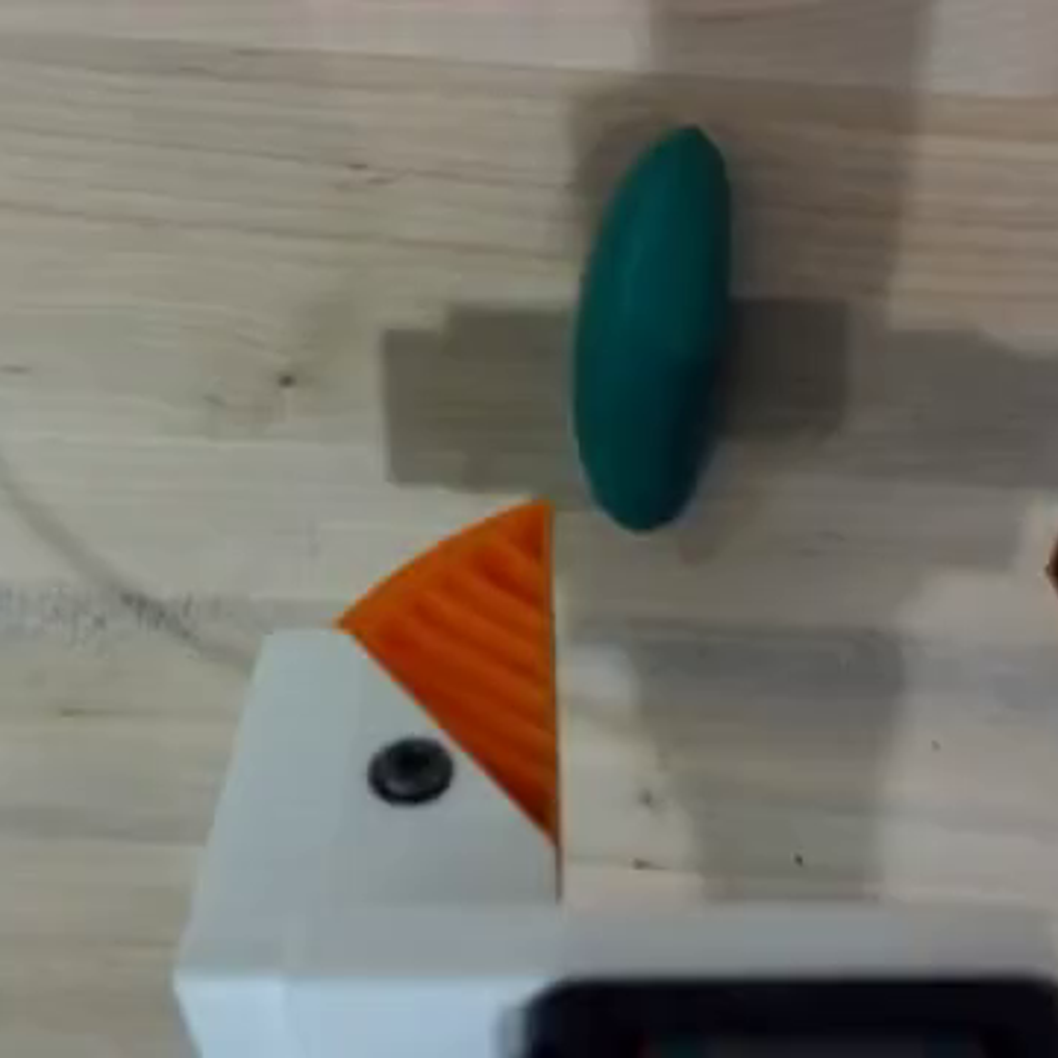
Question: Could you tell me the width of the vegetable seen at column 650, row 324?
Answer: The breadth of the vegetable seen at column 650, row 324 is about 3.5 cm.

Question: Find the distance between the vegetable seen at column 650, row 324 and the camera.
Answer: The vegetable seen at column 650, row 324 appears at a camera distance of 22.9 cm.

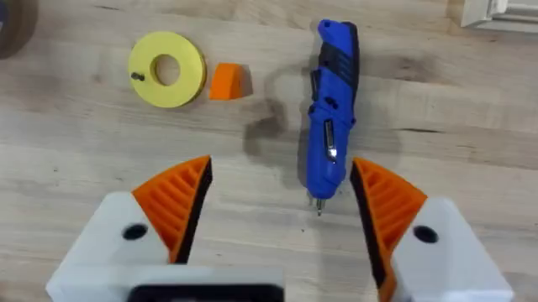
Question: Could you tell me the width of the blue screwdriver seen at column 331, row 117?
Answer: The breadth of the blue screwdriver seen at column 331, row 117 is about 5.3 cm.

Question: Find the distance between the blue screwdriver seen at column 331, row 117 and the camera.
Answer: The blue screwdriver seen at column 331, row 117 appears at a camera distance of 34.6 cm.

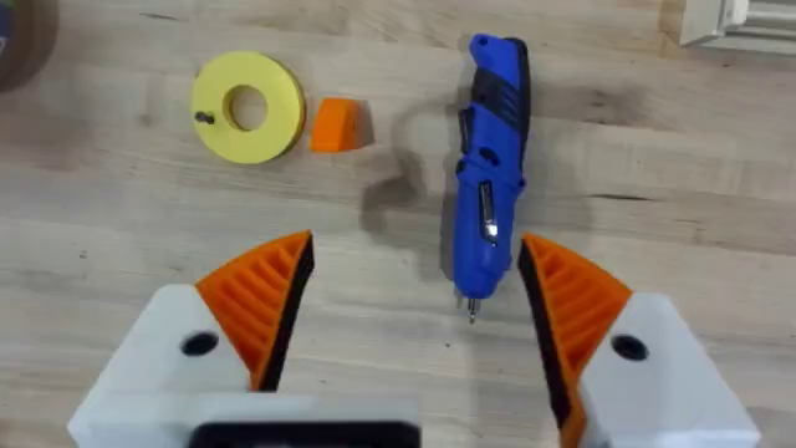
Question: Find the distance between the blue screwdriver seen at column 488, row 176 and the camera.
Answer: The blue screwdriver seen at column 488, row 176 appears at a camera distance of 34.8 cm.

